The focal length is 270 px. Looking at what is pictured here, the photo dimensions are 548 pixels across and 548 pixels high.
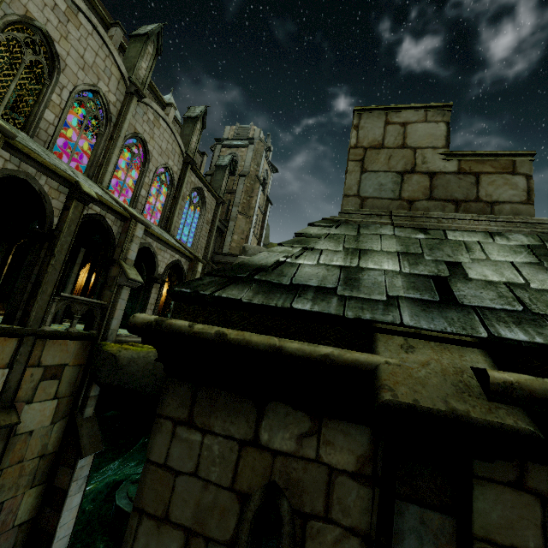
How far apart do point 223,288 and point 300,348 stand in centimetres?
94

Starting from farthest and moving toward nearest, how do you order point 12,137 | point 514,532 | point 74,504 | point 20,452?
point 74,504
point 20,452
point 12,137
point 514,532

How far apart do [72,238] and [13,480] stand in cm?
833

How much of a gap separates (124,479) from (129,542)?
68.0 ft

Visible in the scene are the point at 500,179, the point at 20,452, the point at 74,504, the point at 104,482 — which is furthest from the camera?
the point at 104,482

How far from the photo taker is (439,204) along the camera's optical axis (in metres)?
3.52

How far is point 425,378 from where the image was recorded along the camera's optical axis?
1.58 metres

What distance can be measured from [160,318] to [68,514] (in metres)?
13.4

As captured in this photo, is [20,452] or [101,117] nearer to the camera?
[20,452]

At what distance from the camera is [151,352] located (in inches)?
482

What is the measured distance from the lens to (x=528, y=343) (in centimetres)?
174

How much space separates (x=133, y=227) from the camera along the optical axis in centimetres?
1270

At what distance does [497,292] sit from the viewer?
7.31 feet

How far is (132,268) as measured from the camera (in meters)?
12.6

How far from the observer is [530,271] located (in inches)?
96.0

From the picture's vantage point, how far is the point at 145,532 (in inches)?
77.4

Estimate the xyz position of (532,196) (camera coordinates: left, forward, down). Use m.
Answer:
(-3.13, 3.33, -0.94)

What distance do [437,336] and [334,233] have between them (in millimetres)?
1673

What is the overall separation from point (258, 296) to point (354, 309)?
30.7 inches

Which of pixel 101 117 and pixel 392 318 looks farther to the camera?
pixel 101 117

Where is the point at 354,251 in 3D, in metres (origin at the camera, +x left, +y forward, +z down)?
(-0.85, 2.91, -0.24)

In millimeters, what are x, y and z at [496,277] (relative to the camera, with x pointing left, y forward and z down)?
(-1939, 2391, 34)

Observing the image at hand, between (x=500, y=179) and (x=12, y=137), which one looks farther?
(x=12, y=137)
